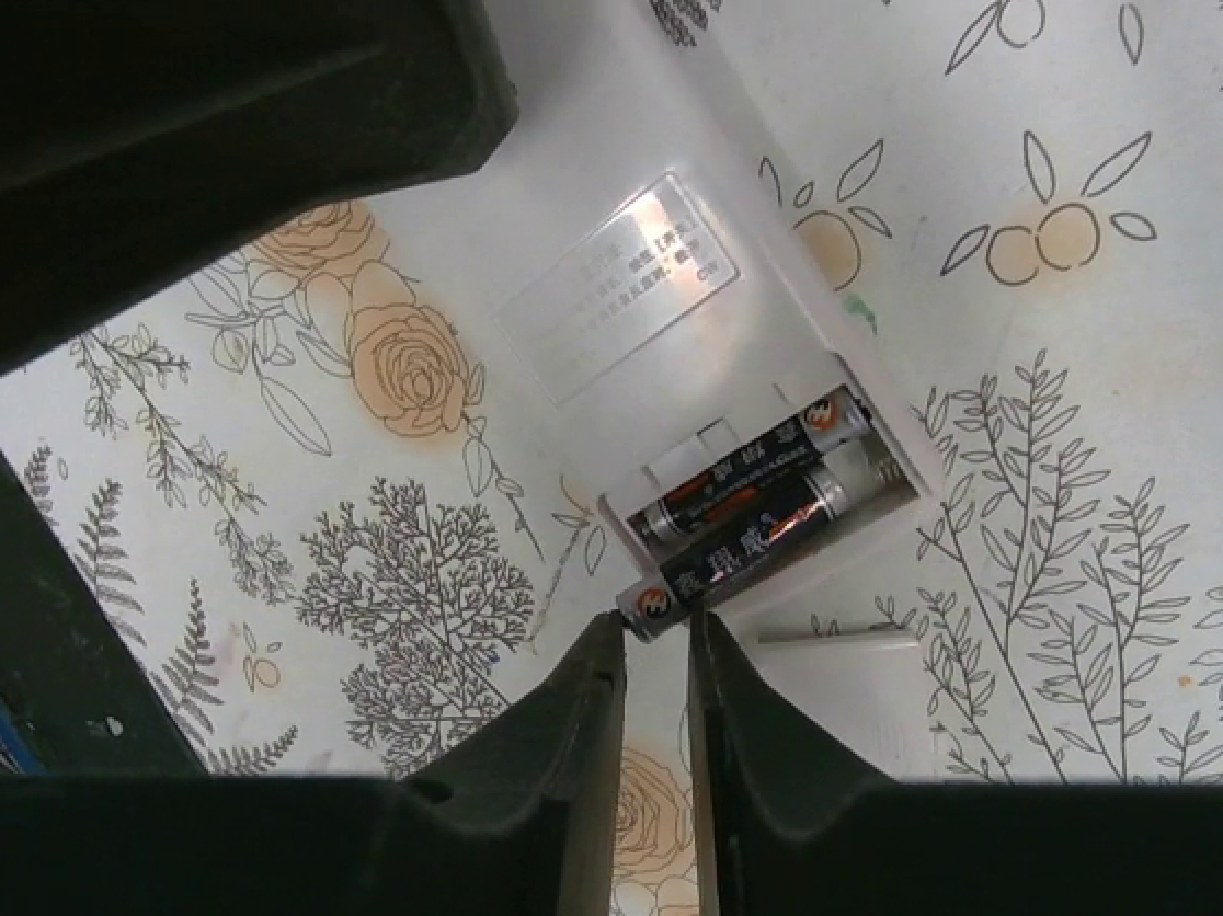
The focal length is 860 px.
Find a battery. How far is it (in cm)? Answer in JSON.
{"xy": [792, 445], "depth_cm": 13.7}
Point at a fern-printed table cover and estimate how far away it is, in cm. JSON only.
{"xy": [1081, 198], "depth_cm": 12.8}
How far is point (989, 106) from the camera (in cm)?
12.7
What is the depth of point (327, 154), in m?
0.090
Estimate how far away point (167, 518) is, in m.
0.200
